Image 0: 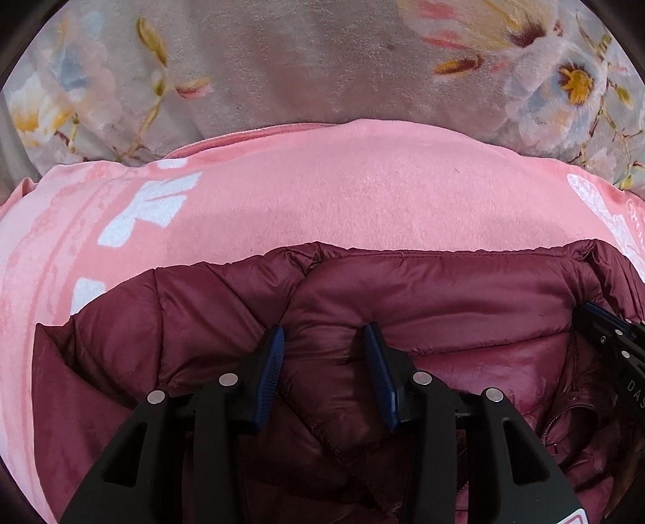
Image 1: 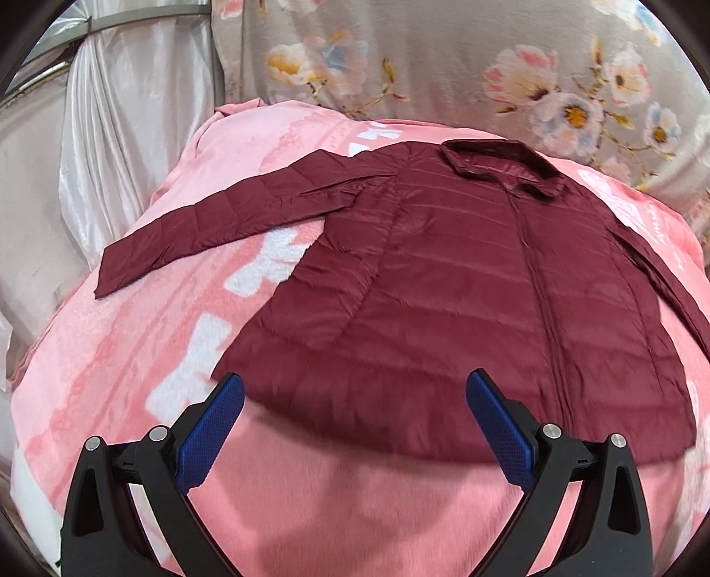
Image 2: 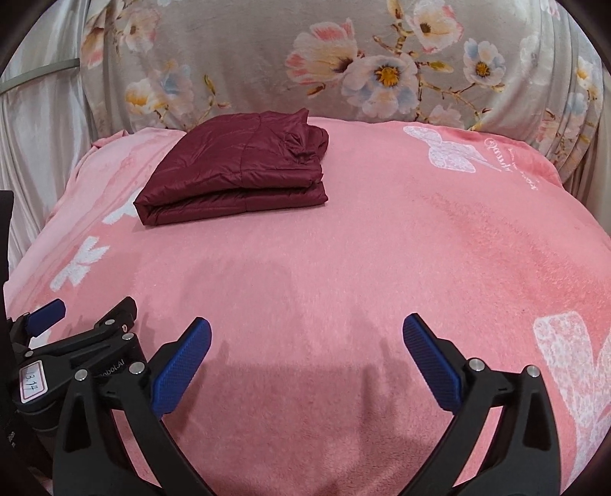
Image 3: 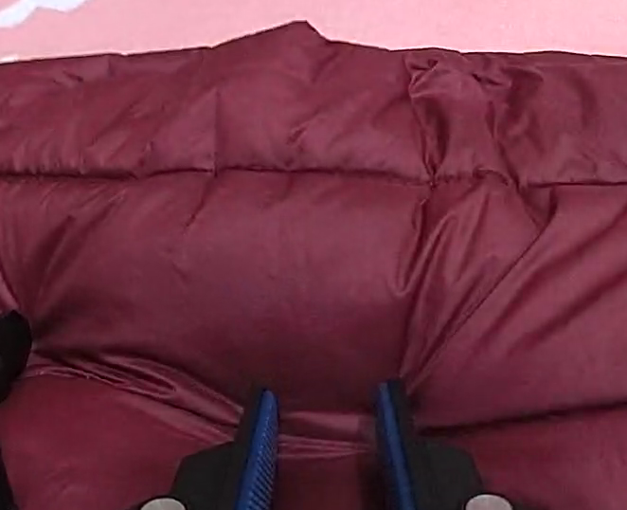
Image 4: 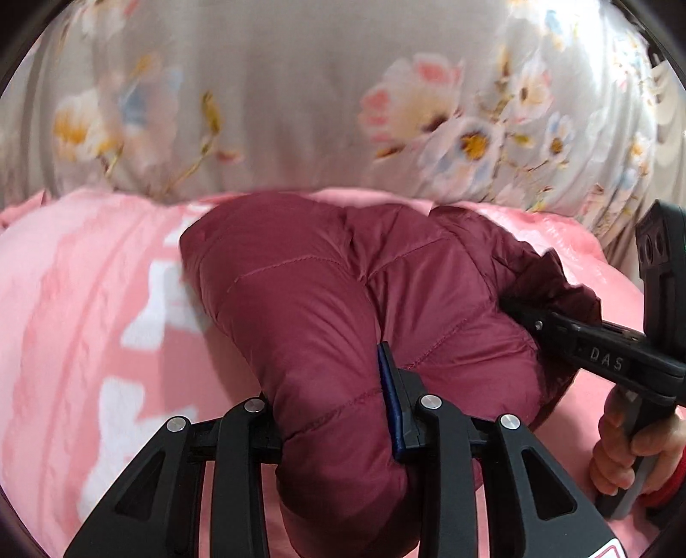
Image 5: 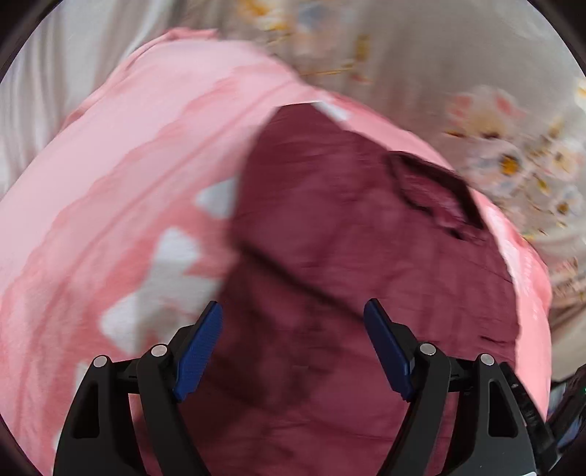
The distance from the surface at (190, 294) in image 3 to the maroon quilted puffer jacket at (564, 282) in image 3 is 0.084m.
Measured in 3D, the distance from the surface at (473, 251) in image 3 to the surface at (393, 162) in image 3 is 0.033m.
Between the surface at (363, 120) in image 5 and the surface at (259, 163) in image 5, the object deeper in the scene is the surface at (363, 120) in image 5.
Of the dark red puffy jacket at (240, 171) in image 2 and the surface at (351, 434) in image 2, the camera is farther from the dark red puffy jacket at (240, 171) in image 2.
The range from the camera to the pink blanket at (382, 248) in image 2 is 0.217m.
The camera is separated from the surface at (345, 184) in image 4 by 0.452m.
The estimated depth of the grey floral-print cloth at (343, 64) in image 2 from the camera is 0.453m.
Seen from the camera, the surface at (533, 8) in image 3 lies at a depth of 0.302m.
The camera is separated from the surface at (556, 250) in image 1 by 0.293m.
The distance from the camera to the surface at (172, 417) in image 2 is 0.102m.
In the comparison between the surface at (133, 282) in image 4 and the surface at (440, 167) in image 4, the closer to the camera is the surface at (133, 282) in image 4.
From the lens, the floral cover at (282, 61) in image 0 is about 0.162m away.
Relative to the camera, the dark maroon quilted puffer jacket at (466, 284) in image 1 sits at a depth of 0.253m.
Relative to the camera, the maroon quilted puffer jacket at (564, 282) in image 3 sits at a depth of 0.118m.
